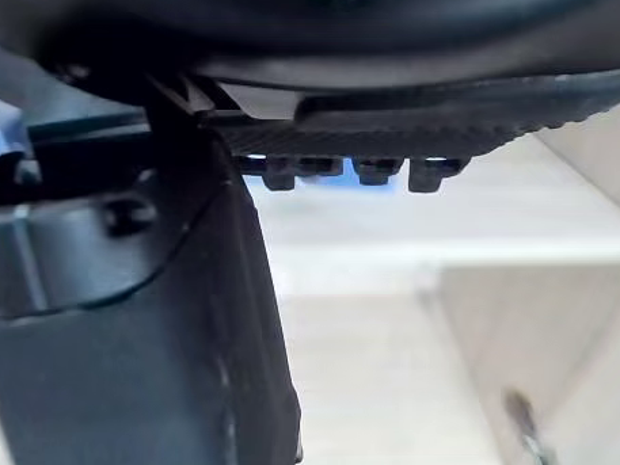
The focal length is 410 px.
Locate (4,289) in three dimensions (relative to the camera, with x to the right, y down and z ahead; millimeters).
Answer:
(-33, 6, 45)

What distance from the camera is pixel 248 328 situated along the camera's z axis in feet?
0.21

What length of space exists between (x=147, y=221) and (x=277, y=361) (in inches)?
1.52

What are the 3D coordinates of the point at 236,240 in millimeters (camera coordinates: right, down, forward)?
(-11, 1, 64)

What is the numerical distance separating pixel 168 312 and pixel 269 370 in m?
0.03

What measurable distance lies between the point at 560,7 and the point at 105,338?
0.06 meters

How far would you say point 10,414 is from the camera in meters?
0.05

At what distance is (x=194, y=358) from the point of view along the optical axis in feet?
0.17

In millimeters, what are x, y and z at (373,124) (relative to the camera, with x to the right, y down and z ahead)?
(10, -17, 66)

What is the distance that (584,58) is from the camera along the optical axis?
1.92 inches

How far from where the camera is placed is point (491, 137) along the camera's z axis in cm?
6.8

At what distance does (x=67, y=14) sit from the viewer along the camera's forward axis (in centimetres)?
4.7

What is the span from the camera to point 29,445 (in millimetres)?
51

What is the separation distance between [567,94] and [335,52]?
3.1 centimetres

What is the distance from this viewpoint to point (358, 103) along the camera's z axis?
0.06 meters

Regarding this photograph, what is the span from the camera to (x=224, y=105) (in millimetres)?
63
